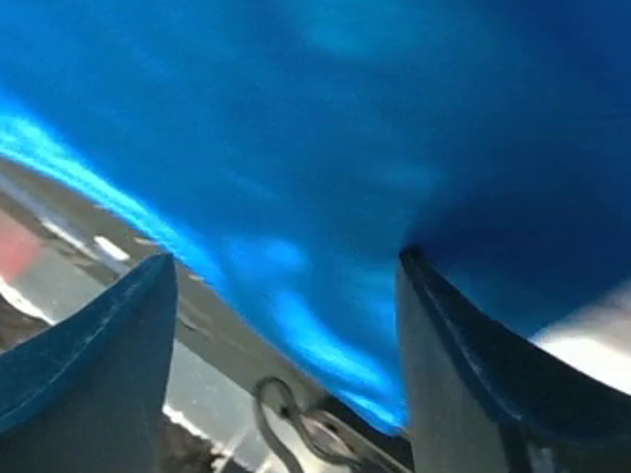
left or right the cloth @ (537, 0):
Right
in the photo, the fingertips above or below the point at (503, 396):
Above
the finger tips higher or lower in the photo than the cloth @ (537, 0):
Lower
